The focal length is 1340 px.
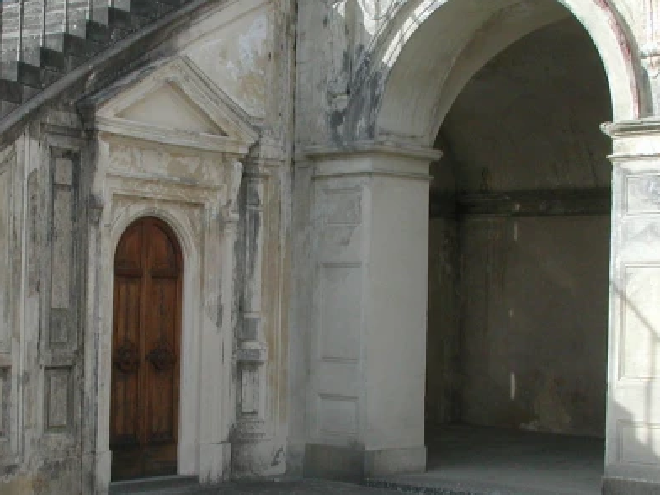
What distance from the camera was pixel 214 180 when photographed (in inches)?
479

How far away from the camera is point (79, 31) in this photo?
36.0 feet

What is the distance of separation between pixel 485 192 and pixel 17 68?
8322mm

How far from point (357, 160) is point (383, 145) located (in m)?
0.30

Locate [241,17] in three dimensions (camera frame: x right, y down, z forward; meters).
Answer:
(-0.82, -2.14, 12.51)

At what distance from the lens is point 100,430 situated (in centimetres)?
1102

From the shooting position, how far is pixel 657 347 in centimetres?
1036

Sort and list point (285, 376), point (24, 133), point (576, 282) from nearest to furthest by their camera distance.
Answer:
point (24, 133) → point (285, 376) → point (576, 282)

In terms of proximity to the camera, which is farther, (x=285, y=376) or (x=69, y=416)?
(x=285, y=376)

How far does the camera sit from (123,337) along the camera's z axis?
11469mm

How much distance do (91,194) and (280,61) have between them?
2.84 m

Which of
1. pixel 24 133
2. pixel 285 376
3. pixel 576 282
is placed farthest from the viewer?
pixel 576 282

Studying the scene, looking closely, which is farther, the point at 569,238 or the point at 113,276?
the point at 569,238

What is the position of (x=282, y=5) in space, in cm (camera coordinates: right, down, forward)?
(-46, -232, 1297)

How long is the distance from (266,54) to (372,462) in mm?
3951

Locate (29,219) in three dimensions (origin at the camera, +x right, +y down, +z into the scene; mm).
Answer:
(-2322, -215, 10313)

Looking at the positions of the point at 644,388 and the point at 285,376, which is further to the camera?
the point at 285,376

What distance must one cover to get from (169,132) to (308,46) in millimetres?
2064

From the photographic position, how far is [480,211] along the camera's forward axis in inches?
682

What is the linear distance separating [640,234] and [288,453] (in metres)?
4.18

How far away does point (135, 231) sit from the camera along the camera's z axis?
11578 millimetres

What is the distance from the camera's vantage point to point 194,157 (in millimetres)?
11930

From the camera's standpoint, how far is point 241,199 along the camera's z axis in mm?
12546
